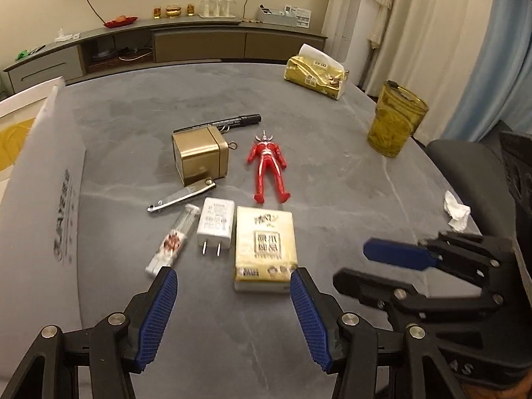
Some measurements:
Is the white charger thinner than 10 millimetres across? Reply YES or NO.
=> NO.
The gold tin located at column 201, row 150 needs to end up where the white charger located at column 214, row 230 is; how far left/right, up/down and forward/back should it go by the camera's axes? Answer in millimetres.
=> right 16 / down 78 / back 29
